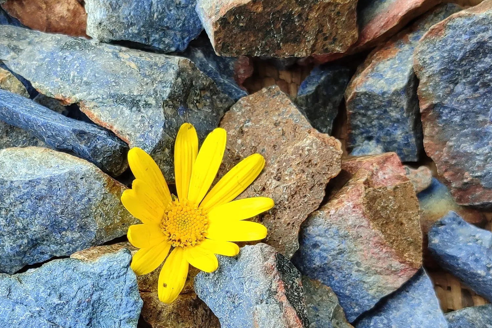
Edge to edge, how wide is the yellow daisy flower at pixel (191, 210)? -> 5.0 centimeters or so.
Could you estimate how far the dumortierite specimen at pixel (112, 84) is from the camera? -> Its depth is about 37.1 centimeters.
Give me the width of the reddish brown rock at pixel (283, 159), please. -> Roughly 3.4 centimeters.
